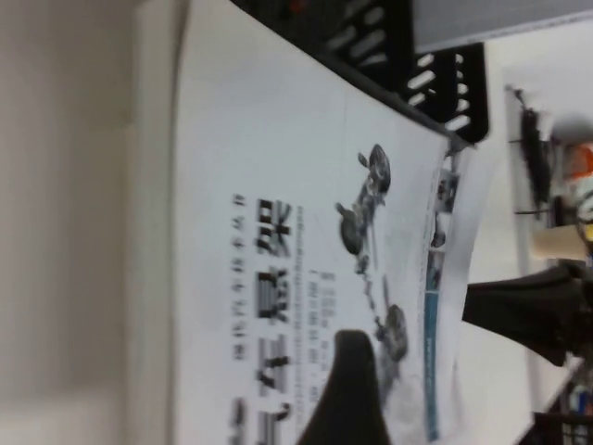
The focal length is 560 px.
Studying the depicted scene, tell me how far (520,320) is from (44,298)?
0.296 metres

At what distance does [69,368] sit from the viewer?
0.241 m

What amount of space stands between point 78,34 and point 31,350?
14.4 cm

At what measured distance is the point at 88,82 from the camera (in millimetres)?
264

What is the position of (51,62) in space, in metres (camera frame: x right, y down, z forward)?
(-0.107, -0.074, 0.249)

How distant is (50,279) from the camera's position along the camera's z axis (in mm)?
238

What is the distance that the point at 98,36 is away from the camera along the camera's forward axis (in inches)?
10.70

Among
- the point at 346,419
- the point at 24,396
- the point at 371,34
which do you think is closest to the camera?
the point at 346,419

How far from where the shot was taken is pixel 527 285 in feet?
1.276

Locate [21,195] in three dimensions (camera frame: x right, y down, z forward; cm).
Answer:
(-11.1, -1.4, 23.2)

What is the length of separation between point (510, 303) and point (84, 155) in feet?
0.930

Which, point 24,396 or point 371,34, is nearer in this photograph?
point 24,396

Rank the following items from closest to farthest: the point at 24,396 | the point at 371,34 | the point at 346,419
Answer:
the point at 346,419, the point at 24,396, the point at 371,34

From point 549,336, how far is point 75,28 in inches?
13.18

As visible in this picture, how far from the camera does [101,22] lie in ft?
0.898

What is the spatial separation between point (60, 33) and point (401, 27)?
0.205m

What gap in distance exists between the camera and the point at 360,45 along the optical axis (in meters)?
0.357

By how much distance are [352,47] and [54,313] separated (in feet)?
0.769

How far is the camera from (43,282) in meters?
0.235

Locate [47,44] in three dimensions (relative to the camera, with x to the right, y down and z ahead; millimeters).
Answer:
(-108, -82, 248)

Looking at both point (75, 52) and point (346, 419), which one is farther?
point (75, 52)

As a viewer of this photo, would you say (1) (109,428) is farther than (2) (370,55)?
No

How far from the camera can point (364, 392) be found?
0.083 m
